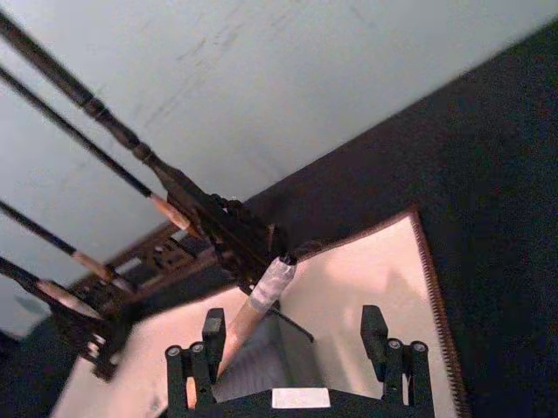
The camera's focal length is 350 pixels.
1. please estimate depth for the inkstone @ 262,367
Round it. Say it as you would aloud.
twenty centimetres
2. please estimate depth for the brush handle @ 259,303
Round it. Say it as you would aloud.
twenty centimetres
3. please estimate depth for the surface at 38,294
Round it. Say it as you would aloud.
thirty-eight centimetres
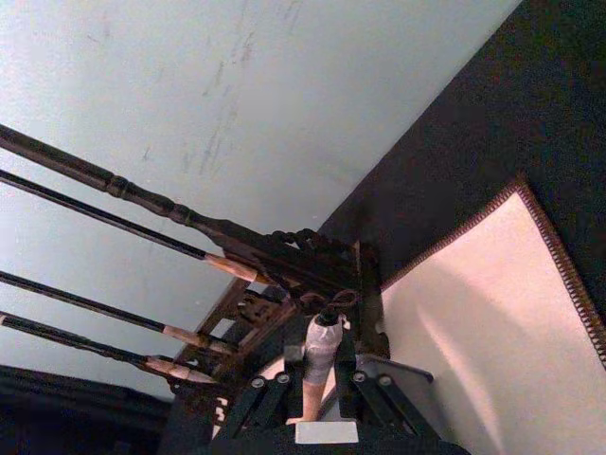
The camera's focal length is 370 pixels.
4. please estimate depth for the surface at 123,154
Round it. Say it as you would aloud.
forty-one centimetres
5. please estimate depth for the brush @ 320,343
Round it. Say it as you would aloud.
fifteen centimetres
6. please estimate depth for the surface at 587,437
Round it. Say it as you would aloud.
fourteen centimetres
